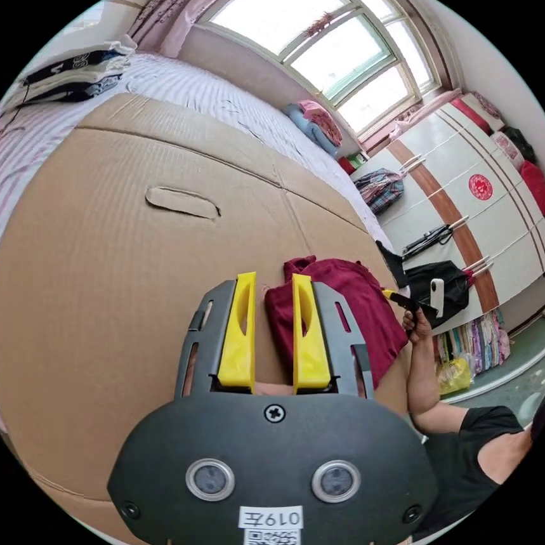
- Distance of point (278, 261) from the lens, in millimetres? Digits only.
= 377
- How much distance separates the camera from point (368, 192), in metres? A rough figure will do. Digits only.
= 2.56
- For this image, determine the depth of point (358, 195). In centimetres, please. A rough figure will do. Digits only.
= 191
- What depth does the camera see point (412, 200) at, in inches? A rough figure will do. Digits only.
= 89
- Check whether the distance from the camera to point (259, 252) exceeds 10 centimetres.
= yes
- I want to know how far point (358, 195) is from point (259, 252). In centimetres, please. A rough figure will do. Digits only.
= 209
